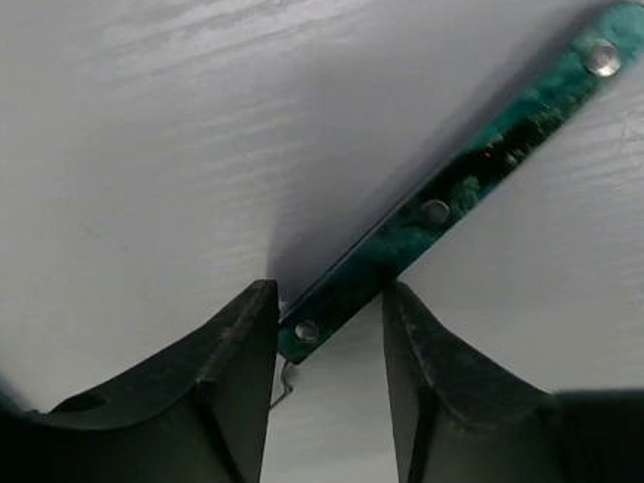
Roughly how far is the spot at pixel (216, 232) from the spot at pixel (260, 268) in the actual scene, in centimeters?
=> 1.5 centimeters
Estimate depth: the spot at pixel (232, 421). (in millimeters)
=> 96 millimeters
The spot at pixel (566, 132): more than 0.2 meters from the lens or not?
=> no
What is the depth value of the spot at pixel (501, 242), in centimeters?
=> 13.9 centimeters
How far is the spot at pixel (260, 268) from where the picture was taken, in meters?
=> 0.152 meters
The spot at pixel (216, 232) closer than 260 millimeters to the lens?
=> yes
